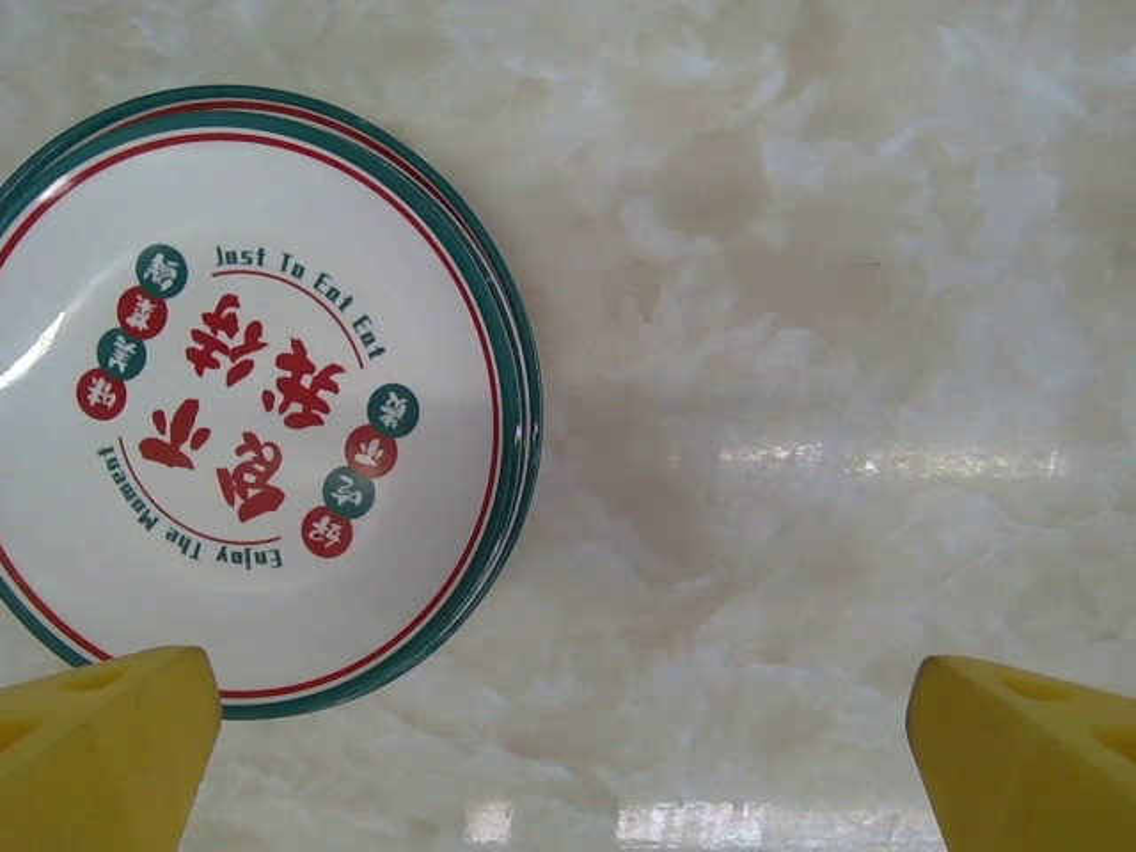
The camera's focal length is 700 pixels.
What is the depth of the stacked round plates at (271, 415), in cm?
21.5
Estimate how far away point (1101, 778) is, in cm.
6.3
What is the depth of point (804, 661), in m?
0.242
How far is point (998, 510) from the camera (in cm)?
23.3
